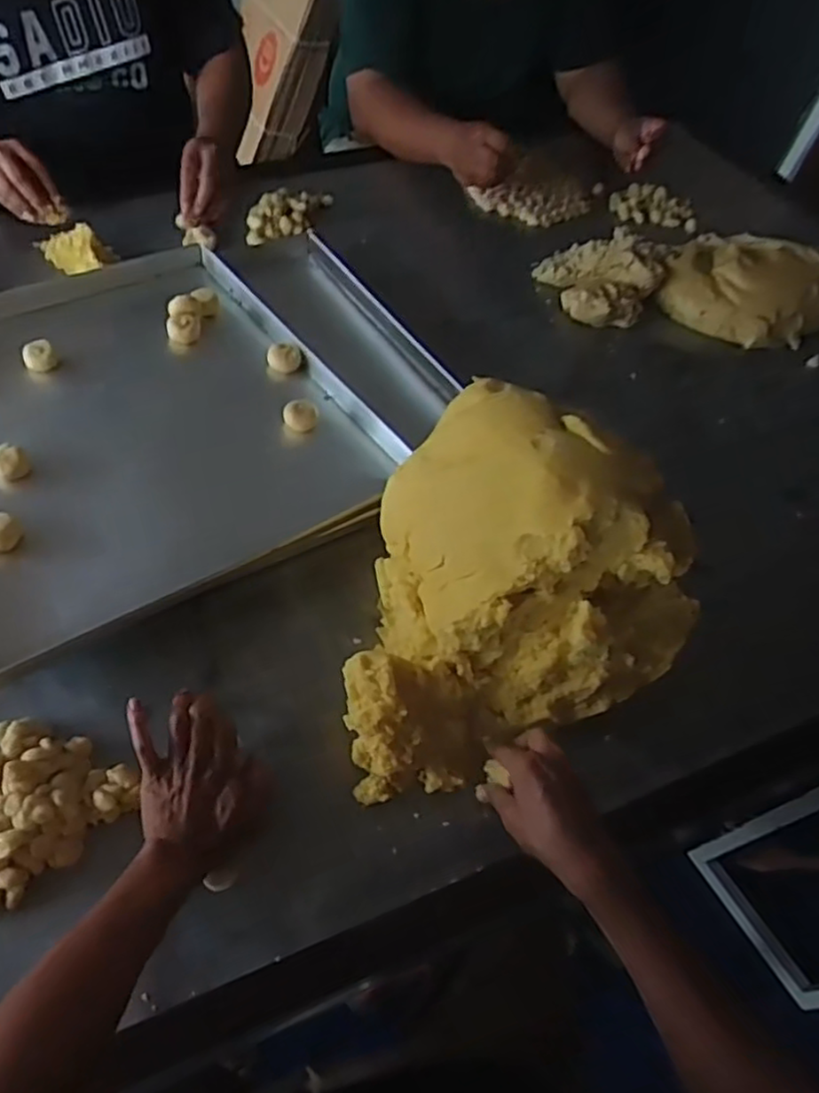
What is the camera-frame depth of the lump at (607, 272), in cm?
105.9
